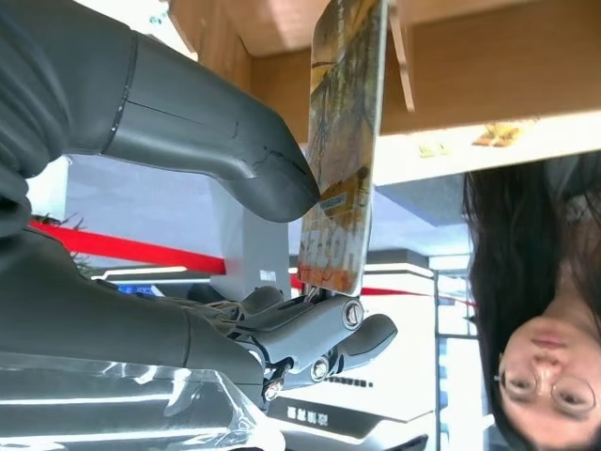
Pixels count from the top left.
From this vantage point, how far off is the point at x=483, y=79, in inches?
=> 8.7 in
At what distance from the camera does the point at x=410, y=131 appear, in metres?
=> 0.236 m
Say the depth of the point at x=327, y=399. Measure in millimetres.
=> 4880 mm
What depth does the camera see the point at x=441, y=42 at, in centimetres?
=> 23.1 cm
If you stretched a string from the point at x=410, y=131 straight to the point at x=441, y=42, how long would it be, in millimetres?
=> 53 mm
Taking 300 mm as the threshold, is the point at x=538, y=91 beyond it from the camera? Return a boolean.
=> False
